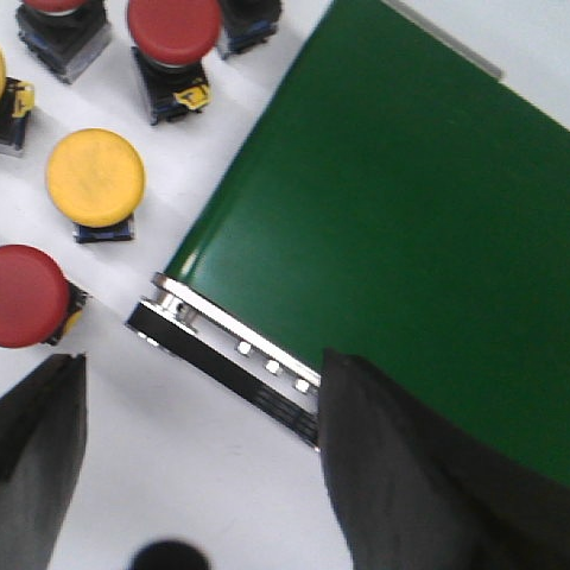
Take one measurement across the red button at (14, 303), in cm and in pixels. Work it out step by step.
Physical size ~ 3.8 cm
Opposite edges: (14, 245), (14, 347)
Size in the image = 347 - 245 = 102 px
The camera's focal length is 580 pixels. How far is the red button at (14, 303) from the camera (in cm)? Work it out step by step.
Distance from the camera = focal length * physical size / size in the image = 580 * 3.8 / 102 = 21.6 cm
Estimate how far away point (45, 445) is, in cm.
9.5
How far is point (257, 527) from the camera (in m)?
0.29
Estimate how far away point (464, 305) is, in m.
0.24
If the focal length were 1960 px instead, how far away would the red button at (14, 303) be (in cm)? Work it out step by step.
Distance from the camera = focal length * physical size / size in the image = 1960 * 3.8 / 102 = 73.0 cm
